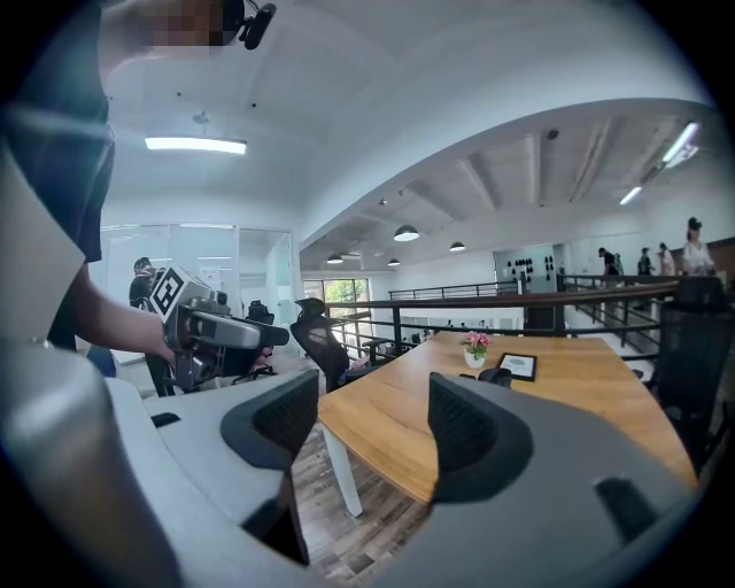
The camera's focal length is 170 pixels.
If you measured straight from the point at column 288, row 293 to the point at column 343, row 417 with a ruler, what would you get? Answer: 9.9 ft
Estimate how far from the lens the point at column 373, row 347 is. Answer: 5.0 ft
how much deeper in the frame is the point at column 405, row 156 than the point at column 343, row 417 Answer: 3.0 ft
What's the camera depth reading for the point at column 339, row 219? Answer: 7.6 ft
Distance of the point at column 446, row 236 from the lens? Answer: 19.9 ft
